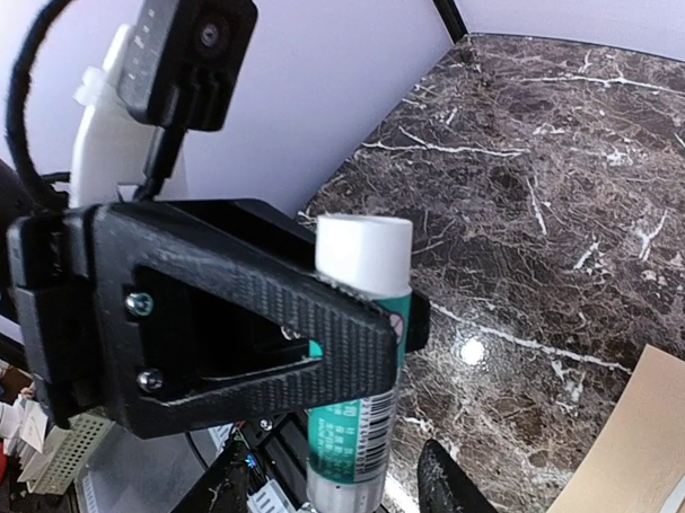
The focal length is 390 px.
1. How far from the camera would you say pixel (219, 293) is?
A) 8.1 centimetres B) 13.6 centimetres
A) 8.1 centimetres
2. Roughly how much farther back than pixel (643, 102) is pixel (482, 7)?
A) 5.9 centimetres B) 24.5 centimetres C) 49.8 centimetres D) 12.0 centimetres
B) 24.5 centimetres
3. What margin of depth does pixel (511, 33) have over pixel (488, 456)?
A) 74.1 centimetres B) 161.7 centimetres C) 34.0 centimetres
C) 34.0 centimetres
4. How far away does pixel (261, 195) sit from the point where this was shot?
A) 12.8 centimetres B) 28.0 centimetres C) 5.9 centimetres D) 61.0 centimetres
D) 61.0 centimetres
5. Estimate the distance between the camera and pixel (334, 410).
A) 4.9 centimetres B) 14.8 centimetres C) 8.5 centimetres D) 2.8 centimetres
C) 8.5 centimetres
